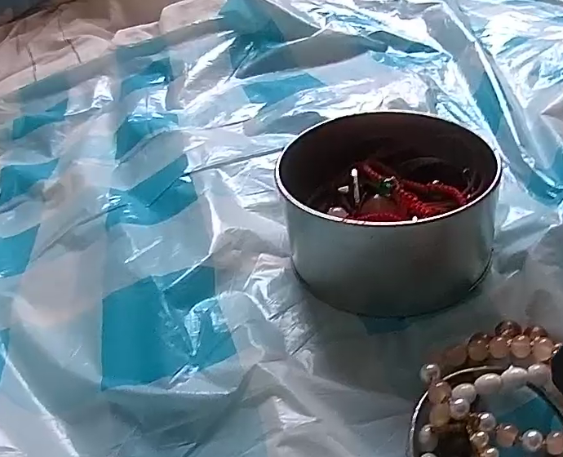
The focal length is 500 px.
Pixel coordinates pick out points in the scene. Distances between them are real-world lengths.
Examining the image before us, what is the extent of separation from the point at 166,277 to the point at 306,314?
0.066m

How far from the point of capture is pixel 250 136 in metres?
0.332

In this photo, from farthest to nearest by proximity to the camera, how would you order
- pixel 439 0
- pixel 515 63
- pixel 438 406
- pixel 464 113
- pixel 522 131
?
pixel 439 0 → pixel 515 63 → pixel 464 113 → pixel 522 131 → pixel 438 406

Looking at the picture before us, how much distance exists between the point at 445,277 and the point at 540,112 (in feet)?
0.533

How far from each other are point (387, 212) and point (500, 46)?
27.2 centimetres

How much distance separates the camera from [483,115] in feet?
1.002

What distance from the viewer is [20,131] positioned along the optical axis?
0.432 metres

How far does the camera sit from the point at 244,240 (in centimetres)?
24.5

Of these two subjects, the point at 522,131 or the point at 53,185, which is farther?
the point at 53,185

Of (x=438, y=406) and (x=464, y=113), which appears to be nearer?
(x=438, y=406)

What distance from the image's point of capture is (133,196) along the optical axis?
11.92 inches

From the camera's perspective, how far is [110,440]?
167 mm

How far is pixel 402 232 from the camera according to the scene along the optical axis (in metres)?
0.178

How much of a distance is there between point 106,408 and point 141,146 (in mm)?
219

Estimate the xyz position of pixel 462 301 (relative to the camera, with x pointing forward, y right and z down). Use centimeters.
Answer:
(20.3, 7.7, 2.9)

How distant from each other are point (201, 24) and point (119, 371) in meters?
0.421

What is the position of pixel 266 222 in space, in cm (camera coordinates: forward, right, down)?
(25.9, -0.8, -0.3)

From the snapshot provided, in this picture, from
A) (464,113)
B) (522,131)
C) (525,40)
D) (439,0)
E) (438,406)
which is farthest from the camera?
(439,0)

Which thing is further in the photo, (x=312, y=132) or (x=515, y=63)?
(x=515, y=63)

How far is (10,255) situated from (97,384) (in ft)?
0.475

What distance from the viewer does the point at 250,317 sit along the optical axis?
0.676ft

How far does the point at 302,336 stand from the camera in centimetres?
19.8

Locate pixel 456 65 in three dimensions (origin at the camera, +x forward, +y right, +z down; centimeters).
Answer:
(36.8, 13.3, -13.4)
